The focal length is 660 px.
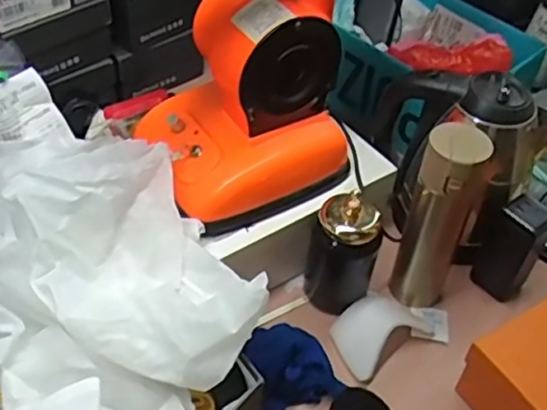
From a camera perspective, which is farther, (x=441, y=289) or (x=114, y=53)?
(x=114, y=53)

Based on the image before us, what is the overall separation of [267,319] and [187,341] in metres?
0.22

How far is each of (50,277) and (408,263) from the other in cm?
40.6

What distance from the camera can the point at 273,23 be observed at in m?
0.64

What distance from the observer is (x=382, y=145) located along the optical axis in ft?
2.71

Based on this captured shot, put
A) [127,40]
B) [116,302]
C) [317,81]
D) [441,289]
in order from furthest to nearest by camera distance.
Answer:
1. [127,40]
2. [441,289]
3. [317,81]
4. [116,302]

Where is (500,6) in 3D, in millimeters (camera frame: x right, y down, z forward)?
(348, -305, 1005)

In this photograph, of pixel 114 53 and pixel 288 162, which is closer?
pixel 288 162

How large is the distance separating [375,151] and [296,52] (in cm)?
19.6

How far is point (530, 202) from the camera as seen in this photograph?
737mm

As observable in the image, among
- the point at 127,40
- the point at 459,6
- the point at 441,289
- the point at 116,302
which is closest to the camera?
the point at 116,302

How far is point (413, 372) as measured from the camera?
2.343ft

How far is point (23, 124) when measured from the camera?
68.9 cm

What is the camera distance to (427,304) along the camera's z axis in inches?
31.41

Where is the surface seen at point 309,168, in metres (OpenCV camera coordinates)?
(0.040, -0.041, 0.736)

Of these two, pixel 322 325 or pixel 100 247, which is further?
pixel 322 325

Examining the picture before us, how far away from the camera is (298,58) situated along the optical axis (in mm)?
676

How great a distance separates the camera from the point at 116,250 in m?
0.66

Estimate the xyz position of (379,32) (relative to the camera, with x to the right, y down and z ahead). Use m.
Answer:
(0.172, -0.280, 1.069)

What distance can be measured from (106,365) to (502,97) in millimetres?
500

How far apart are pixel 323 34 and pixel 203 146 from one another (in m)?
0.17

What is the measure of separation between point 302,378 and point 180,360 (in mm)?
159

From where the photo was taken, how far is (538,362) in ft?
2.11
